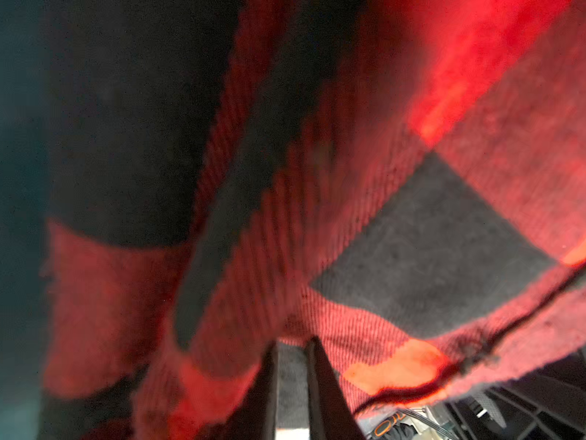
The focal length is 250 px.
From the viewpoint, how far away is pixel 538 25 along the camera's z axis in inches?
1.70

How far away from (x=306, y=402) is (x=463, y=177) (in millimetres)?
102

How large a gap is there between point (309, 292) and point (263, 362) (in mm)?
26

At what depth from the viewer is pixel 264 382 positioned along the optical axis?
0.073 m

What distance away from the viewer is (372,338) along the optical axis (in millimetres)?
102

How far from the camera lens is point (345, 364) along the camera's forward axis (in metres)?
0.105

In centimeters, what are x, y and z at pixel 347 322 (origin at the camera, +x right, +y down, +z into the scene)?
(2.1, 3.7, 9.7)

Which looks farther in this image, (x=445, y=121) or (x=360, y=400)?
(x=360, y=400)

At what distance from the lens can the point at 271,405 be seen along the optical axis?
0.229ft

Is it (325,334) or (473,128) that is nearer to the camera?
(473,128)

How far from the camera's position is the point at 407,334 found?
0.102 meters

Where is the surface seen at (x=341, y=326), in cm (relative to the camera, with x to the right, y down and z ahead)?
(1.9, 3.9, 9.7)

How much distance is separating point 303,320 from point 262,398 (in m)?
0.031

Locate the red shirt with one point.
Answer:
(382,191)

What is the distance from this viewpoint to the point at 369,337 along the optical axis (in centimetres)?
10.1

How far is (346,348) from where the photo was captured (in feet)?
0.333

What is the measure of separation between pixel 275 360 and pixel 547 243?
3.34 inches

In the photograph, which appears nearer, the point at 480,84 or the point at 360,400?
the point at 480,84
